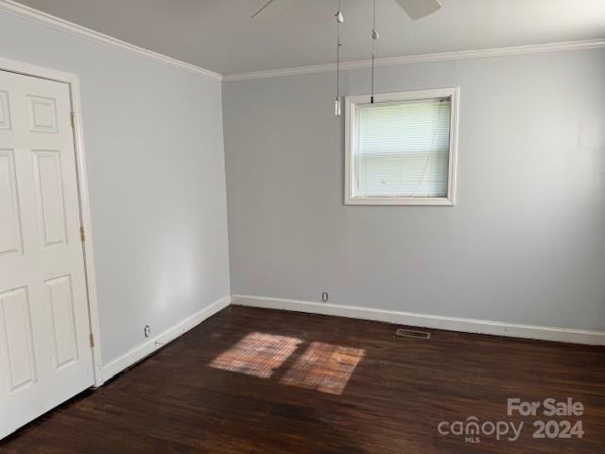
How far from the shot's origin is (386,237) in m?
4.00

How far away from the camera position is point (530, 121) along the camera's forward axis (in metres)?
3.45

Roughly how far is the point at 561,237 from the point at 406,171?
144 centimetres

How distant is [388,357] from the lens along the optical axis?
336 cm

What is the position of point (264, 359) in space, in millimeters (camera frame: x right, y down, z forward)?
(-317, 1101, 3361)

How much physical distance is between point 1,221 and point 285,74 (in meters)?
2.81

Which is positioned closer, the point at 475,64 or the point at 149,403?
the point at 149,403

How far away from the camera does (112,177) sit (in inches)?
121

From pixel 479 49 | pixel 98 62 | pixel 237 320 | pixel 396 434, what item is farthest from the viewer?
pixel 237 320

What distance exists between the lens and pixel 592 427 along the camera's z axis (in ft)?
7.96

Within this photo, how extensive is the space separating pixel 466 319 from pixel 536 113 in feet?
6.31

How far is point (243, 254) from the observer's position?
4.61m

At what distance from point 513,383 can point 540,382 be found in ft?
0.63

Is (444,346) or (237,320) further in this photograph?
(237,320)

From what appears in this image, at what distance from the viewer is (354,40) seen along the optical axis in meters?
3.15

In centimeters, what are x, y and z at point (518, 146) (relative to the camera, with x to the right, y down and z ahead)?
(187, -70, 350)

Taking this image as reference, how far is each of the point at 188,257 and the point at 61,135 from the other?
167 centimetres

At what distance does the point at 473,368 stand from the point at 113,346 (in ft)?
9.14

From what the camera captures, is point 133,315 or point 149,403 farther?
point 133,315

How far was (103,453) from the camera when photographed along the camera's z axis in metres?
2.28

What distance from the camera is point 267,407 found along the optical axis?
269 centimetres

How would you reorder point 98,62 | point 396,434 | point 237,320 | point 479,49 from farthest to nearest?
point 237,320 → point 479,49 → point 98,62 → point 396,434

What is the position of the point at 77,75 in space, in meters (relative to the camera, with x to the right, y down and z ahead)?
(-1.54, -1.04, 2.77)
